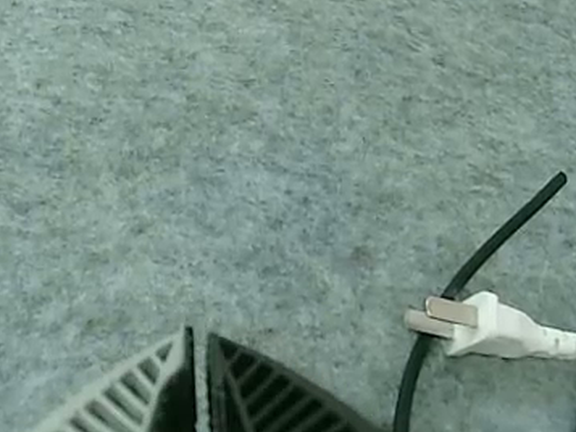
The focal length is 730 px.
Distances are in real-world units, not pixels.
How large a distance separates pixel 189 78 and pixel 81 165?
63 millimetres

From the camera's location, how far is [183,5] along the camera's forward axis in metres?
0.312

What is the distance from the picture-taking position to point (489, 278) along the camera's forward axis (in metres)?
0.248

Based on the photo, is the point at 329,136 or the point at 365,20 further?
the point at 365,20

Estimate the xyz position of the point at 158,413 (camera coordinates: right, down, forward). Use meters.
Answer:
(-0.019, 0.028, 0.104)

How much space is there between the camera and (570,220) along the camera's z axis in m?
0.276

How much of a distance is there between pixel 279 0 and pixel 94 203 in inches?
5.92

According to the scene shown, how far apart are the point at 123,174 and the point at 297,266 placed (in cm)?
6.6

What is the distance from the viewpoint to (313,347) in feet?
0.700

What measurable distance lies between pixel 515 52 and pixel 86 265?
231 millimetres

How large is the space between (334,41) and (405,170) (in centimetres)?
7.8

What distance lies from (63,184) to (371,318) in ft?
0.350

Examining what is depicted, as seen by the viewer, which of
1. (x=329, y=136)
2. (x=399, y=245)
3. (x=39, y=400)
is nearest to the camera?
(x=39, y=400)

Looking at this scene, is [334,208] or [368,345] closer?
[368,345]

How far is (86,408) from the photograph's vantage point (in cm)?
10.3

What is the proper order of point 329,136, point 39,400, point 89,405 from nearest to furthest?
point 89,405
point 39,400
point 329,136

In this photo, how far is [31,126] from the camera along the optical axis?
24.5cm

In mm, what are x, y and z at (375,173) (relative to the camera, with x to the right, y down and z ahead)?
(32, -16, 268)

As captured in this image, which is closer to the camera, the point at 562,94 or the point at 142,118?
the point at 142,118

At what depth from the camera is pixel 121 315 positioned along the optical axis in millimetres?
206

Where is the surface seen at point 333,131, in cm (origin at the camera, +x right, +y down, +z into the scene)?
(1.7, -3.2, 27.9)

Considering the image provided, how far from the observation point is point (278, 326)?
0.216 meters

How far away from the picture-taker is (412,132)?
0.289 metres
